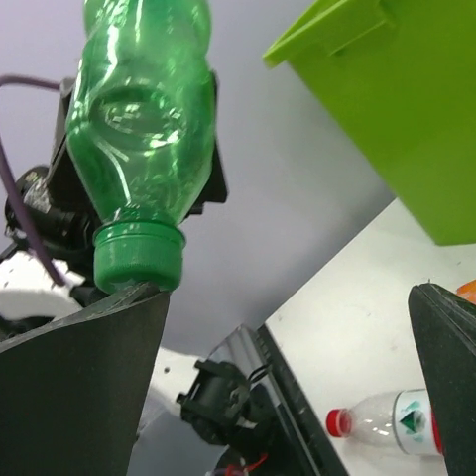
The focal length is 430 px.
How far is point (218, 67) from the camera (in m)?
0.71
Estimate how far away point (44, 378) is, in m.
0.08
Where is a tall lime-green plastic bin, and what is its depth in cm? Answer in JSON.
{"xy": [451, 81], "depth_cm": 44.2}
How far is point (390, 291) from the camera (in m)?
0.67
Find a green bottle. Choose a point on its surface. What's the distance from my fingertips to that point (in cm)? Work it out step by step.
Where the fingertips would meet: pixel (286, 290), depth: about 14.9 cm
Green bottle: pixel (142, 103), depth: about 16.4 cm
Forward = object depth - fingertip depth = 16.4 - 14.9 = 1.5 cm
Right of the fingertips: about -5.5 cm
Down from the fingertips: about -6.9 cm
Total distance = sqrt(forward^2 + right^2 + down^2) = sqrt(1.5^2 + (-5.5)^2 + (-6.9)^2) = 9.0 cm
